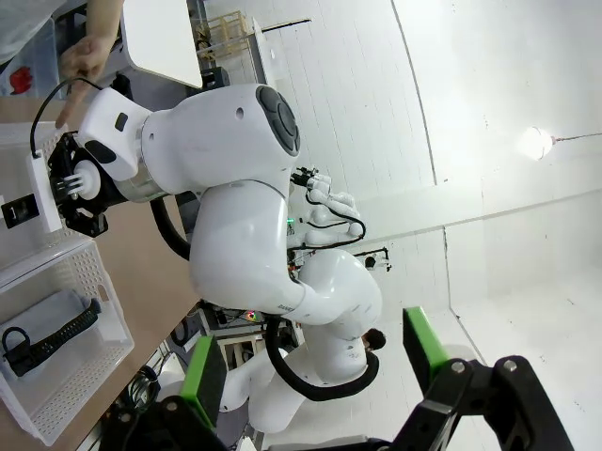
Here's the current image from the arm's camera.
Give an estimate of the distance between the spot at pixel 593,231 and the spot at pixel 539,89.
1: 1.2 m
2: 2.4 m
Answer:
2
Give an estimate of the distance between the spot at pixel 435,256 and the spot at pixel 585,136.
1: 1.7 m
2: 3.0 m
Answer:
2
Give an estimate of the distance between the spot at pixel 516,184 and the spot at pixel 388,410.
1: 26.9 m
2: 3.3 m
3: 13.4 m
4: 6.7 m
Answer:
2
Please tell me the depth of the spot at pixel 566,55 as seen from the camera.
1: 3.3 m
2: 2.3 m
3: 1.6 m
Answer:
1
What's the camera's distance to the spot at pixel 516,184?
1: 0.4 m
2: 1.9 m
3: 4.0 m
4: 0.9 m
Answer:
3
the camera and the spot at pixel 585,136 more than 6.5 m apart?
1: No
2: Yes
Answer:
1
